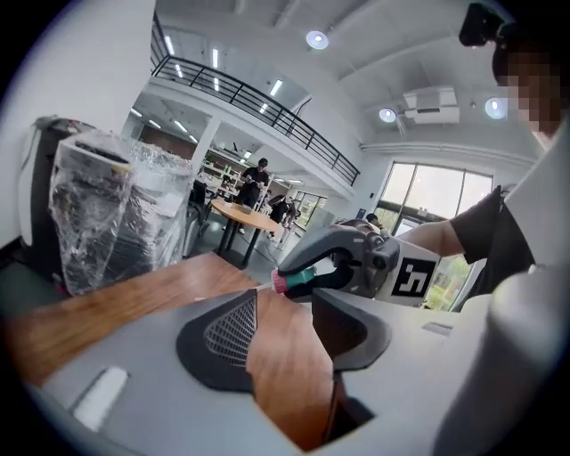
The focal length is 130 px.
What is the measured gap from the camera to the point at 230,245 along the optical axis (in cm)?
198.8

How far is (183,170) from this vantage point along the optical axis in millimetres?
478

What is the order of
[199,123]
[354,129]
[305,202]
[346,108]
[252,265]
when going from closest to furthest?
[252,265], [199,123], [346,108], [354,129], [305,202]

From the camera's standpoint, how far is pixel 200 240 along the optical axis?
180.5 cm

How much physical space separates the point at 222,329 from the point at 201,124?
4.86 m

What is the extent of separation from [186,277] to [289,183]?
5.72 meters

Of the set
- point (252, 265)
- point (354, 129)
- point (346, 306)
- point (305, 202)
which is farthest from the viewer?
point (305, 202)

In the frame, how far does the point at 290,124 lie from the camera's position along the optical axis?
333.7cm

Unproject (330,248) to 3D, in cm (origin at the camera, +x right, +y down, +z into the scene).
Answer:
(5.3, 2.9, 14.7)

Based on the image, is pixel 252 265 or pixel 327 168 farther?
pixel 327 168

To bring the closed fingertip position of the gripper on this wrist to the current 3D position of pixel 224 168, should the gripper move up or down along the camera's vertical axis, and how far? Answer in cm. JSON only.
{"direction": "up", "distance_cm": 146.2}

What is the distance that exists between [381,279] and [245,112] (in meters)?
3.94

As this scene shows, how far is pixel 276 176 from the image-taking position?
545.0cm

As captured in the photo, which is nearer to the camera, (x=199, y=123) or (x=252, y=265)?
(x=252, y=265)

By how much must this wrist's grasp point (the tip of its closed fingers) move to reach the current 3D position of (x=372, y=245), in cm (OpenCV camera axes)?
(9.7, -2.7, 3.2)

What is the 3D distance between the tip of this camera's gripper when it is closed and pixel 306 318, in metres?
0.45

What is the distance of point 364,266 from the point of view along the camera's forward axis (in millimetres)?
149

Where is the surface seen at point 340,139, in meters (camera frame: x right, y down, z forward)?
(1.966, -2.944, 4.049)

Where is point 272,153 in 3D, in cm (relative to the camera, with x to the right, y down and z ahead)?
(-36.5, -209.9, 375.5)

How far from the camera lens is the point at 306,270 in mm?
154

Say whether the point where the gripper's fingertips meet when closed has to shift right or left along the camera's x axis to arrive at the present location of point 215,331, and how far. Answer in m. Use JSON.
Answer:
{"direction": "left", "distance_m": 0.049}

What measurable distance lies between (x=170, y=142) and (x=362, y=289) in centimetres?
628.6

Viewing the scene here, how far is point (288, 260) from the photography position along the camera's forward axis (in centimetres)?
15.1

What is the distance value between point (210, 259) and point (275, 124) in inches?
157.51

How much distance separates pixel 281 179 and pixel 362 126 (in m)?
3.88

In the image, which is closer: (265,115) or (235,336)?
(235,336)

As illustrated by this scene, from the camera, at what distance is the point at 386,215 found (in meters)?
3.75
